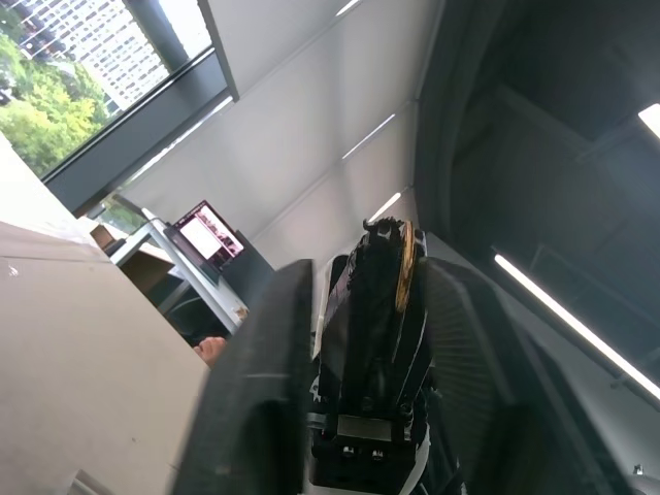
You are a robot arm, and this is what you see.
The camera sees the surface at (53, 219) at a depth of 23.6 inches.
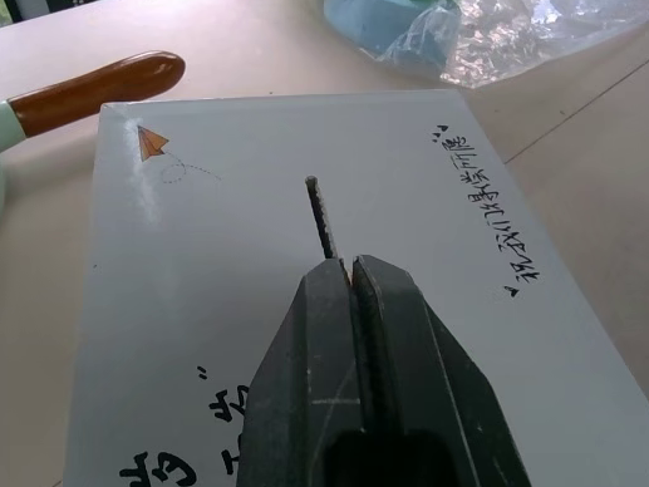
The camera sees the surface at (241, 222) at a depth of 5.3 inches.
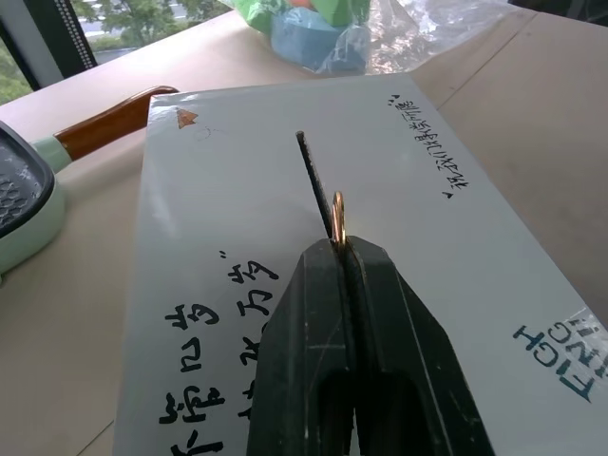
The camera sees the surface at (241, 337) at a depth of 3.6 inches.
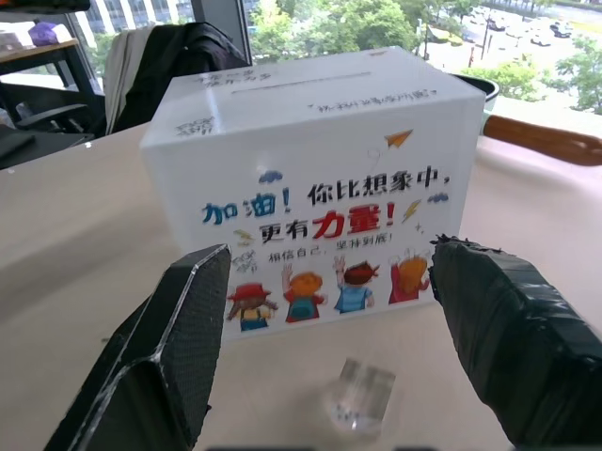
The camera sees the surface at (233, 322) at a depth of 9.9 inches.
